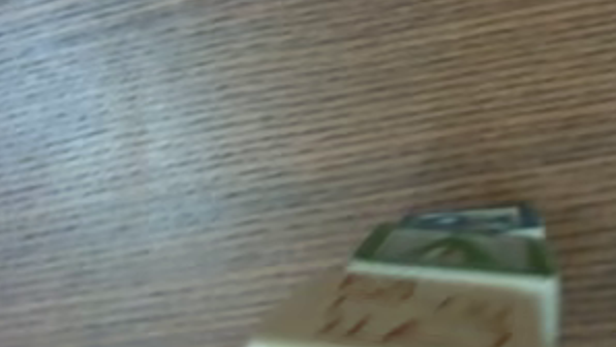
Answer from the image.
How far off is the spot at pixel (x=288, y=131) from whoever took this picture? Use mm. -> Approximately 158 millimeters
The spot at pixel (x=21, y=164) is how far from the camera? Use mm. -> Approximately 177 millimeters
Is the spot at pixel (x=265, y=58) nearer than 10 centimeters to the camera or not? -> No
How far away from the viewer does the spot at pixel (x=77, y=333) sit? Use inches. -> Approximately 7.0 inches
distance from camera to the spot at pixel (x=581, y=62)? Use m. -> Approximately 0.138 meters
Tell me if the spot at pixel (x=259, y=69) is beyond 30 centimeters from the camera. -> No
